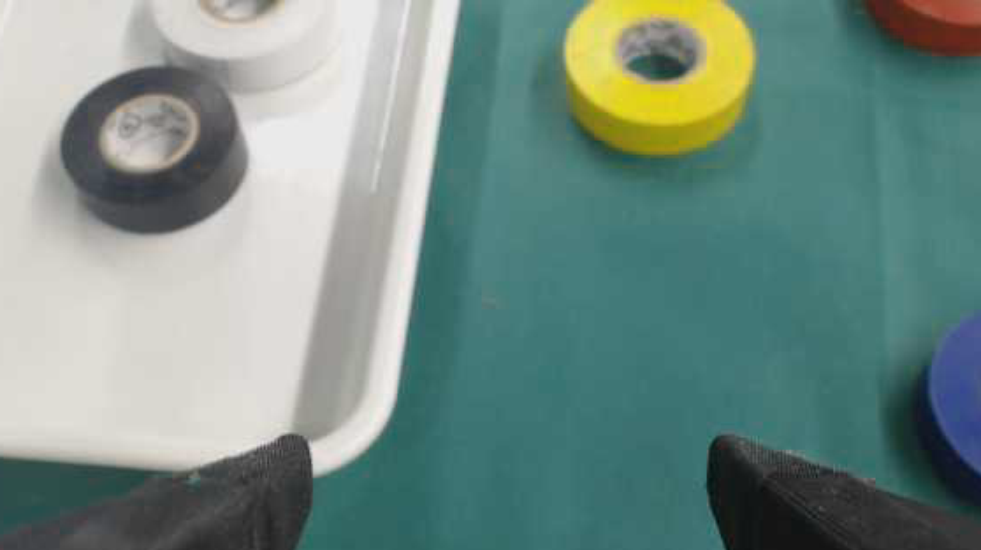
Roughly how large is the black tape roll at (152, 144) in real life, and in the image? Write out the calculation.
Real size ≈ 6.4 cm
Opposite edges: (79, 188), (234, 111)
Size in the image = √((234 - 79)² + (188 - 111)²) = 173 px
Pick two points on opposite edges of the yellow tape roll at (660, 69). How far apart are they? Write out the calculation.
Real size ≈ 7.1 cm
Opposite edges: (568, 78), (751, 78)
Size in the image = 751 - 568 = 183 px
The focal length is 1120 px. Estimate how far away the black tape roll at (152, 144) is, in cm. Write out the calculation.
Distance from the camera = focal length × real size / size in the image = 1120 × 6.4 / 173 = 41.4 cm
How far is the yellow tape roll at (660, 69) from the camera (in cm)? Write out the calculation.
Distance from the camera = focal length × real size / size in the image = 1120 × 7.1 / 183 = 43.5 cm
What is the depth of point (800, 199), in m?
0.432
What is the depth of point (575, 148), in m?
0.446
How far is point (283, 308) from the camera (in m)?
0.413
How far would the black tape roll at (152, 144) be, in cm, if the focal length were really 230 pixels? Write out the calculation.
Distance from the camera = focal length × real size / size in the image = 230 × 6.4 / 173 = 8.5 cm
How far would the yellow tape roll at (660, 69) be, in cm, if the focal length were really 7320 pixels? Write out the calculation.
Distance from the camera = focal length × real size / size in the image = 7320 × 7.1 / 183 = 284.0 cm
